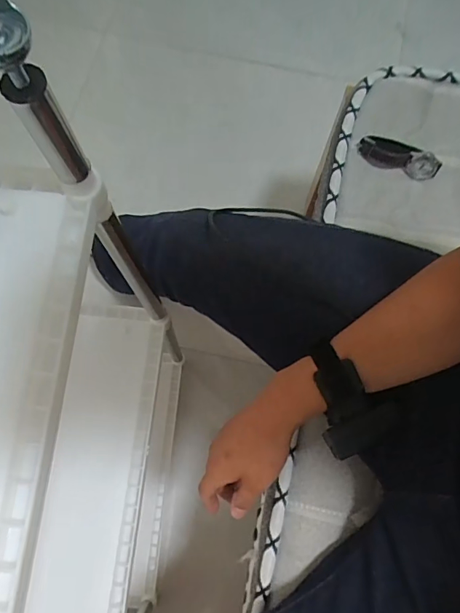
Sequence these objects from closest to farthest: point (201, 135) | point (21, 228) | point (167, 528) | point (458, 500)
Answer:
1. point (21, 228)
2. point (458, 500)
3. point (167, 528)
4. point (201, 135)

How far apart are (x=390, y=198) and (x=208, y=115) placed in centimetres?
57.9

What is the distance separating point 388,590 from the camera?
14.99 inches

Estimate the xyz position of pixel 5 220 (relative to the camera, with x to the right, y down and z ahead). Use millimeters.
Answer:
(-147, -57, 294)

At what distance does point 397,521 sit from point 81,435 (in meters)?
0.376

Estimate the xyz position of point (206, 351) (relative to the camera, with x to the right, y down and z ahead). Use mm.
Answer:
(-49, 94, 937)

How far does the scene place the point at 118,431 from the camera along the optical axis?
56.8 centimetres

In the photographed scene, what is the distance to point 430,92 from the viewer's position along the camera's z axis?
2.174ft

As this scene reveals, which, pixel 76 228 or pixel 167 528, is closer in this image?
pixel 76 228

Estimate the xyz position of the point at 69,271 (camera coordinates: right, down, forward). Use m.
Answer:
(-0.105, -0.023, 0.292)

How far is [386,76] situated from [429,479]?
557 millimetres

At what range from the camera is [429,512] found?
382 mm

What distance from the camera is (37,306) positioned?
0.951 feet

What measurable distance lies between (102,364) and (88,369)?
0.019 metres

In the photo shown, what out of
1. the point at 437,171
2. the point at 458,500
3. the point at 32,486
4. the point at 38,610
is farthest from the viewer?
the point at 437,171

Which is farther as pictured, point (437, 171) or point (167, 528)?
point (167, 528)

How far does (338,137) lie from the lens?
62.4 centimetres

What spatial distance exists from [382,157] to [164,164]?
793 mm

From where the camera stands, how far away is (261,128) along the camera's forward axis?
3.989ft

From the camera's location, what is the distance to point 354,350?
1.268ft

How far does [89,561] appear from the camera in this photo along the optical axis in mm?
530

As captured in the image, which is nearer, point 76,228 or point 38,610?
point 76,228

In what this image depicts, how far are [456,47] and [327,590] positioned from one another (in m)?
1.248
